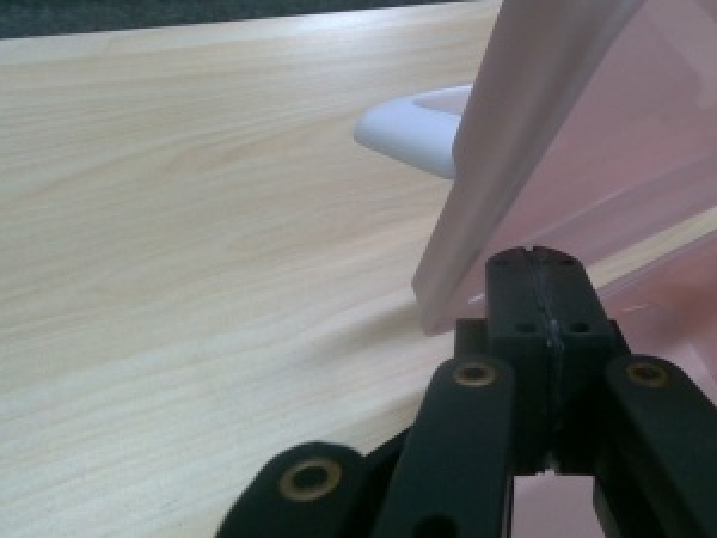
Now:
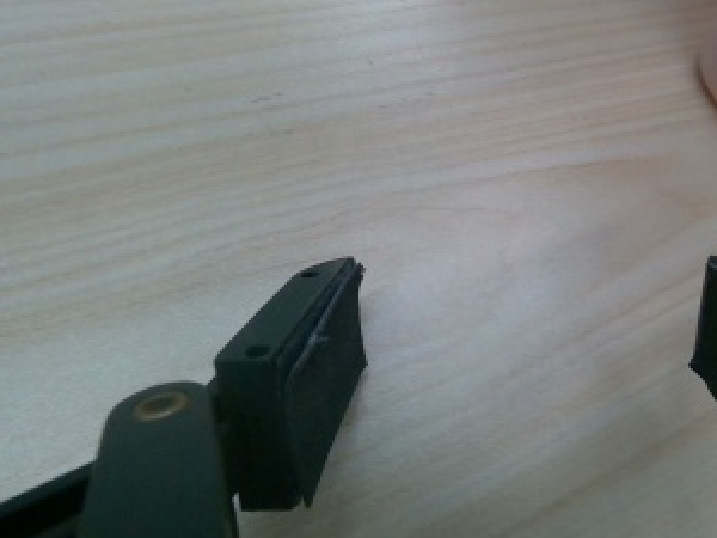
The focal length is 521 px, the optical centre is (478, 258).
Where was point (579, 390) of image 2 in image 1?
out of view
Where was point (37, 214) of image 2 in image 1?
out of view
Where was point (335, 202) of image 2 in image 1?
out of view
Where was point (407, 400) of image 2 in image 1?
out of view
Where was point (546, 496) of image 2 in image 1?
out of view
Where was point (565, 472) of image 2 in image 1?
out of view
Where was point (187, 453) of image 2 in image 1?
on the gripper
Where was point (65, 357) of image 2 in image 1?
out of view
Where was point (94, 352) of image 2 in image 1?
out of view
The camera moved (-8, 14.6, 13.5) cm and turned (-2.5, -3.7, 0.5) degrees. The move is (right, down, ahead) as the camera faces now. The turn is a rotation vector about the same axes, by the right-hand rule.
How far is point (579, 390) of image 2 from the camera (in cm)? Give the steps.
Match in image 1: out of view, so can't triangulate
Estimated depth ~ 11.6 cm
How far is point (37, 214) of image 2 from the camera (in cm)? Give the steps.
Match in image 1: out of view, so can't triangulate
Estimated depth ~ 10.5 cm
